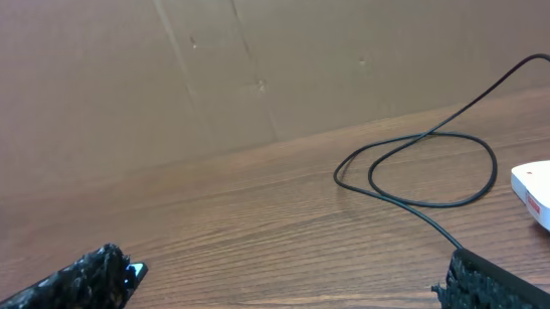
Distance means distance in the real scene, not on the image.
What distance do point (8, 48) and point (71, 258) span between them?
0.475 meters

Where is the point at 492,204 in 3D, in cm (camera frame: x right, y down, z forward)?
(22.6, 5.2, 32.7)

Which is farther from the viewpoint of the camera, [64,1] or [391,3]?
[64,1]

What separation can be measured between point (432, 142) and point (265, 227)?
26.9cm

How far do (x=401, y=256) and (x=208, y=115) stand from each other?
1.525 ft

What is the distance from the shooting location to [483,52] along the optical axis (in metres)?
0.503

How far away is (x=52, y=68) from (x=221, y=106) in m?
0.366

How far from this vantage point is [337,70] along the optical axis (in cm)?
56.6

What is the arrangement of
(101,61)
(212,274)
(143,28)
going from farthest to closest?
(101,61), (143,28), (212,274)

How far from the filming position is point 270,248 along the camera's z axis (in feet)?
1.268

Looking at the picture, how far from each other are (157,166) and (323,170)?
0.416 metres

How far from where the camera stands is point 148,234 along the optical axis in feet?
1.661

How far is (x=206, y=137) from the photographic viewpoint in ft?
2.239

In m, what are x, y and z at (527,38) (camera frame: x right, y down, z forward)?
(0.395, -0.181, 0.481)

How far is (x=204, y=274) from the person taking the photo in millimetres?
385

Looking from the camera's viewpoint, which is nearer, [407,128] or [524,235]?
[524,235]

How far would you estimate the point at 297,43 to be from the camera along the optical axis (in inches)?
22.05

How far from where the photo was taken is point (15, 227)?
699 millimetres

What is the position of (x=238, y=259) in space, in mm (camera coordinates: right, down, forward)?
(-42, 122, 387)

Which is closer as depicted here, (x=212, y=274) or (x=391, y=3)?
(x=212, y=274)

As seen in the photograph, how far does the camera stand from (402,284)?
0.285 m

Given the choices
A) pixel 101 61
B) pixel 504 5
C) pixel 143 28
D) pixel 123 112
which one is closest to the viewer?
pixel 504 5

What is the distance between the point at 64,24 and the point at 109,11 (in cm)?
10.3
